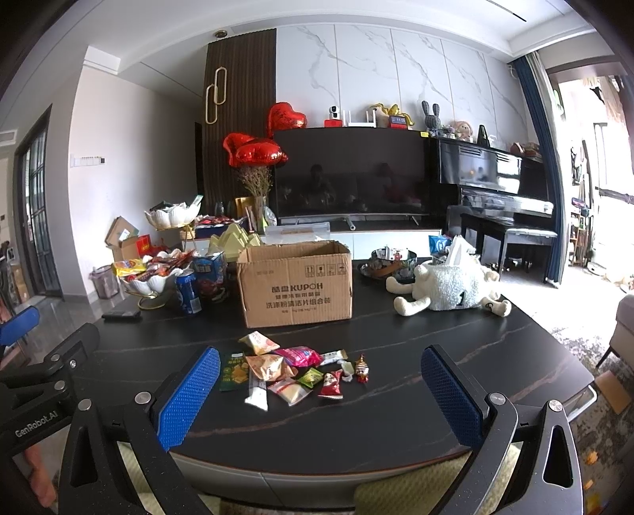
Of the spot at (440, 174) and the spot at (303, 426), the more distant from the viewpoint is the spot at (440, 174).
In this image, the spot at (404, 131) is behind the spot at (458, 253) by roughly 1.05 meters.
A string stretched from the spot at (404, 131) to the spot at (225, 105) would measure 1.50 meters.
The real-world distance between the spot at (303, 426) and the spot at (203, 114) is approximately 2.25 meters.
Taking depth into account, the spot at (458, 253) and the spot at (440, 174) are 1.38 meters apart.
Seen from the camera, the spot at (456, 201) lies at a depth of 1.43 meters.
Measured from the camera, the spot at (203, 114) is 1.58 meters away.
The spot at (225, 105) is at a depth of 1.61 meters.
